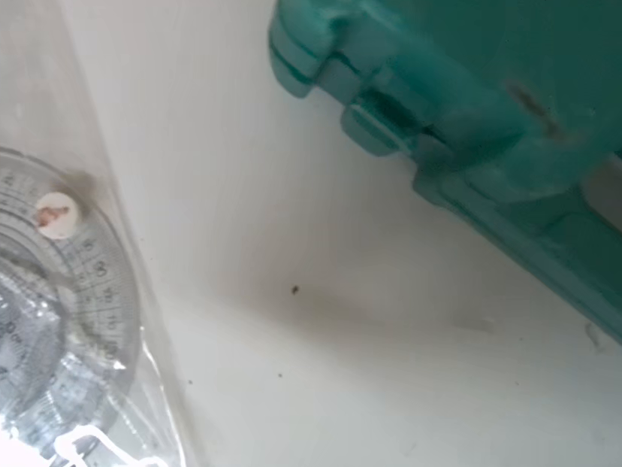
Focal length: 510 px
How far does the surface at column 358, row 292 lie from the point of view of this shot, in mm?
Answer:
Around 155 mm.
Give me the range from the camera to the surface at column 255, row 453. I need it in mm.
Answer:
150 mm, roughly.
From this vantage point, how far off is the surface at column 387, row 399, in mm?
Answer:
Roughly 157 mm.
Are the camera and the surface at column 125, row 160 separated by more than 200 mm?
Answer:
No.
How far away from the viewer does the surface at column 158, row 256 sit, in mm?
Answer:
Around 145 mm.
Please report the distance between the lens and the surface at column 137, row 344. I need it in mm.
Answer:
Estimated at 144 mm.
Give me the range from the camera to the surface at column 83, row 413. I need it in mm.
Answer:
141 mm from the camera.
